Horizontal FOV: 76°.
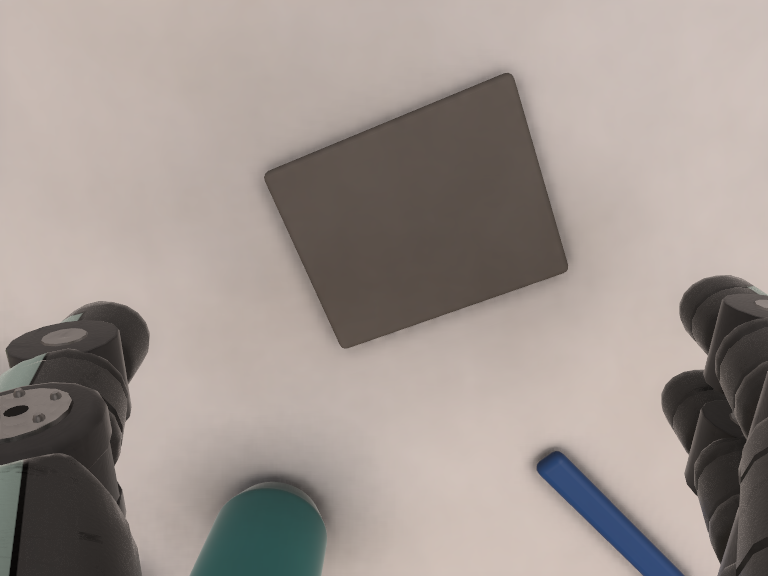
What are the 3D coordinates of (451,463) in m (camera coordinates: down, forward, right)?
(0.083, 0.235, 0.032)

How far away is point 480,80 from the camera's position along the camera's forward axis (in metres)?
0.18

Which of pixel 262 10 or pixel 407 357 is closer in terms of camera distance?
pixel 262 10

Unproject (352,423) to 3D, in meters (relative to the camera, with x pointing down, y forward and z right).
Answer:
(0.063, 0.229, -0.015)

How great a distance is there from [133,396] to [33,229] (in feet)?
0.27

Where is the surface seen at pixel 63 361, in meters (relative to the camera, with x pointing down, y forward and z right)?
(0.016, 0.110, -0.071)

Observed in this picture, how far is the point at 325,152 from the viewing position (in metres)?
0.19

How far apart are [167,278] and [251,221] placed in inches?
1.78

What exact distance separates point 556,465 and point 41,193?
0.812ft

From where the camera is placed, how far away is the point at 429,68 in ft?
0.59

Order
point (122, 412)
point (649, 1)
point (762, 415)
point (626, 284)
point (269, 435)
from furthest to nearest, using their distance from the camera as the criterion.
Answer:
1. point (269, 435)
2. point (626, 284)
3. point (649, 1)
4. point (122, 412)
5. point (762, 415)

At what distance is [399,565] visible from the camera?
0.838ft

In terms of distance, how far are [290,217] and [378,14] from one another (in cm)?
8.0

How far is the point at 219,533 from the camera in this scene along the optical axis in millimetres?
208

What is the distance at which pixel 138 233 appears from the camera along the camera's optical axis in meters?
0.20

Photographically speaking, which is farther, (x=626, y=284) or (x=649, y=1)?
(x=626, y=284)

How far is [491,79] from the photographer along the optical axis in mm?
177

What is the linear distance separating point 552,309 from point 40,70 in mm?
220

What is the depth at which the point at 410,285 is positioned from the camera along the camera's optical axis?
20.1cm

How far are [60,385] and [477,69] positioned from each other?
162mm

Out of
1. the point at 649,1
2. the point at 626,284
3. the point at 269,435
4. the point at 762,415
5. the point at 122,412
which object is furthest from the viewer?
the point at 269,435

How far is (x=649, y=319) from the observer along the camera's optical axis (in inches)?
8.22

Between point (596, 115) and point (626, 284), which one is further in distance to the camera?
point (626, 284)
